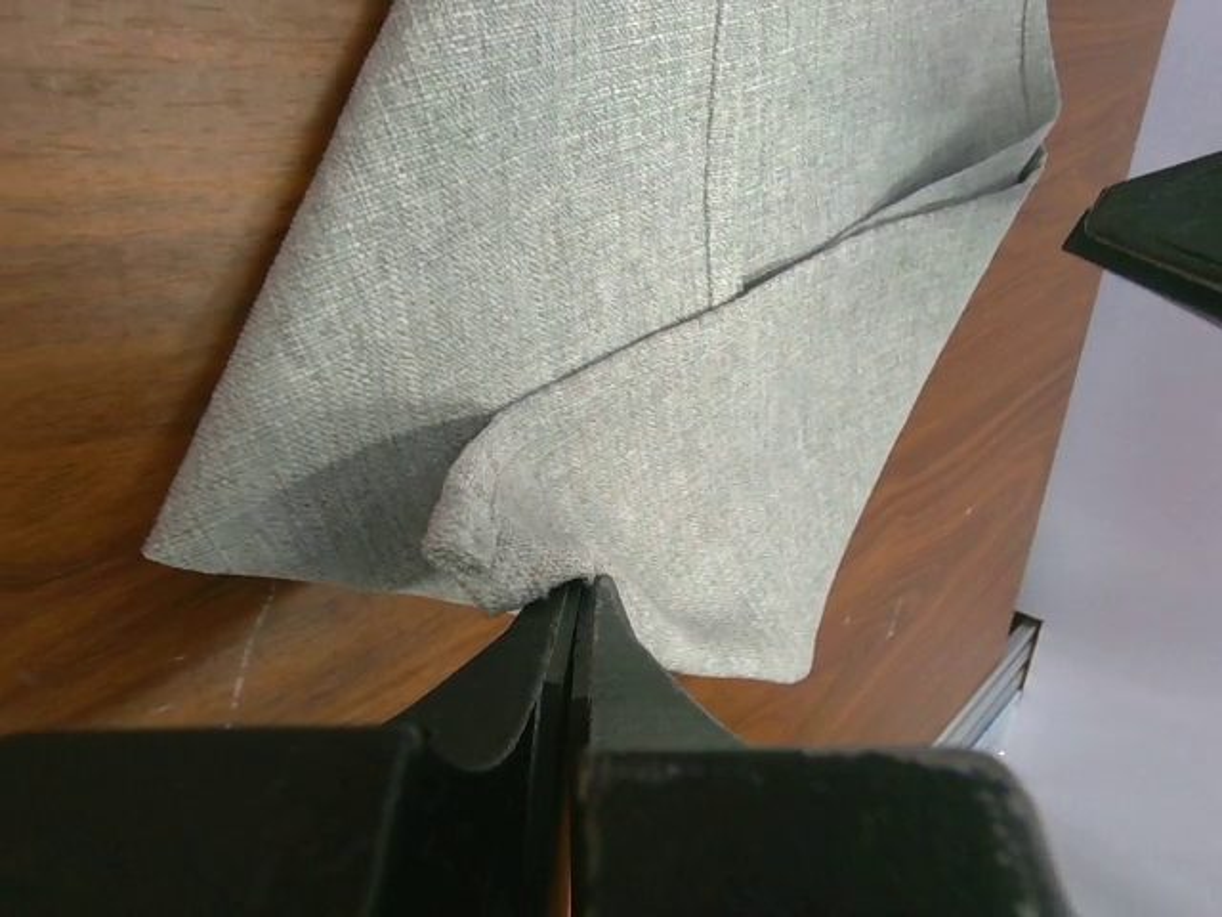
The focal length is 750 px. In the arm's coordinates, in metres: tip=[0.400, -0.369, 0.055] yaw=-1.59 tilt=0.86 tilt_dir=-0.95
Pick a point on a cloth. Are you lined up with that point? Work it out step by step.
Cloth: pixel (631, 266)
Where the gripper would land if it went straight down: (474, 524)
Error right in the picture: about 0.044 m
Error up in the picture: about 0.056 m
Picture right, in the arm's axes = (cos(yaw), sin(yaw)) = (cos(-1.59), sin(-1.59)) = (-0.019, -1.000)
Picture up, in the arm's axes = (-sin(yaw), cos(yaw)) = (1.000, -0.019)
Move = error right * picture right + error up * picture up = 0.044 * (-0.019, -1.000) + 0.056 * (1.000, -0.019) = (0.055, -0.045) m
Target = tip + move = (0.400, -0.369) + (0.055, -0.045) = (0.455, -0.414) m
Distance to move = sqrt(0.055^2 + (-0.045)^2) = 0.071 m
Lined up (within 0.02 m)? 0.071 >= 0.02, so no
